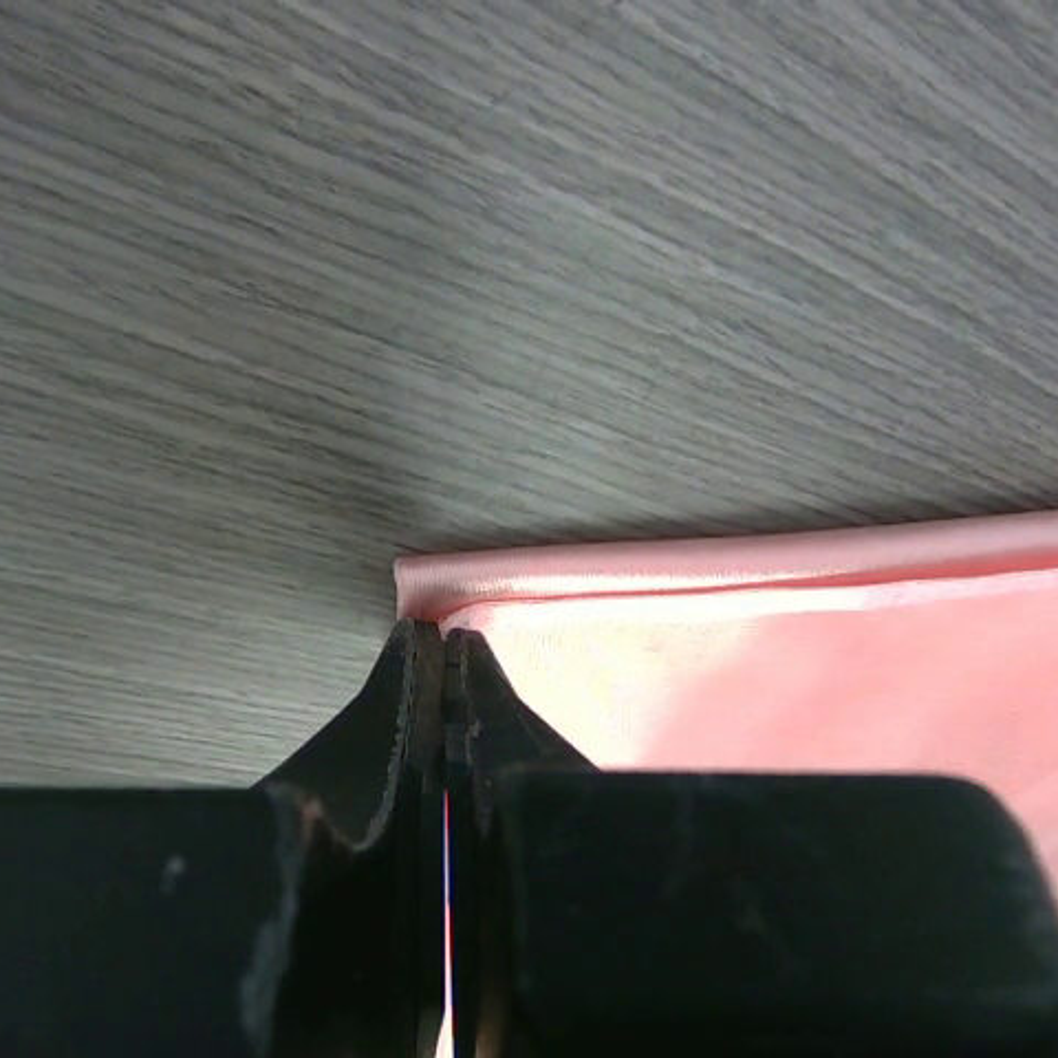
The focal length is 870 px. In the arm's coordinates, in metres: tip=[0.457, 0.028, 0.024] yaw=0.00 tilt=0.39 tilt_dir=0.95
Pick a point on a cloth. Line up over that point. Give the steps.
Cloth: pixel (979, 649)
Spot straight below the gripper: (431, 612)
Offset right in the picture ≈ 0.126 m
Offset up in the picture ≈ -0.030 m
Picture right, in the arm's axes = (cos(yaw), sin(yaw)) = (cos(0.00), sin(0.00)) = (1.000, 0.000)
Picture up, in the arm's axes = (-sin(yaw), cos(yaw)) = (0.000, 1.000)
Move = offset right × picture right + offset up × picture up = 0.126 × (1.000, 0.000) + (-0.030) × (0.000, 1.000) = (0.126, -0.030) m
Goal = tip + move = (0.457, 0.028) + (0.126, -0.030) = (0.583, -0.002) m
Length of the move = √(0.126² + (-0.030)²) = 0.130 m
Lined up to begin with (within 0.02 m)? 0.130 ≥ 0.02, so no
